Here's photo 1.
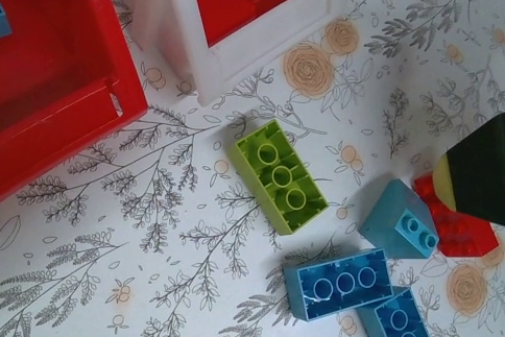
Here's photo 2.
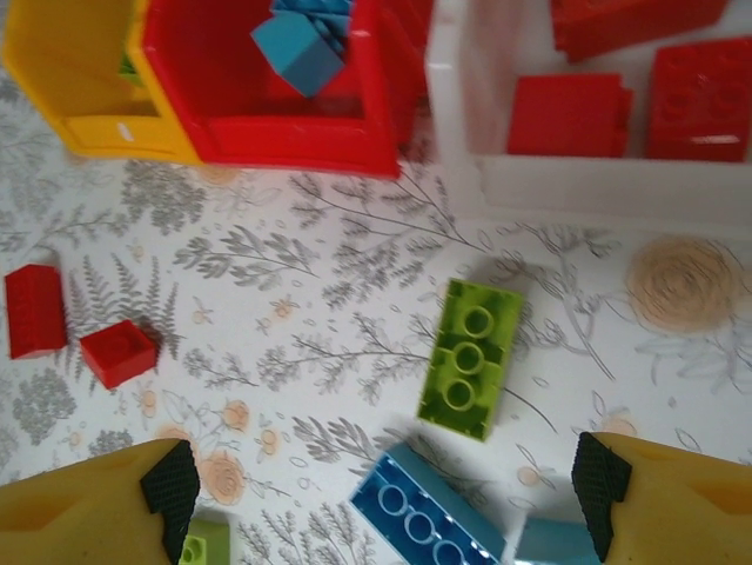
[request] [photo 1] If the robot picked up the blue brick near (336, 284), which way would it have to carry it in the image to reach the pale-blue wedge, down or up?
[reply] up
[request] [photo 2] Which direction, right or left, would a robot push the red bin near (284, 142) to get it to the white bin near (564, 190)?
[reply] right
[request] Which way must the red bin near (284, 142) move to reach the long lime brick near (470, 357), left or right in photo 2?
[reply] right
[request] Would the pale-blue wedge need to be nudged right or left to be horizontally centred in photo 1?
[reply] left
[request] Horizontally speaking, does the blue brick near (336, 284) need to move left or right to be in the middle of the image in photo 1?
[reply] left
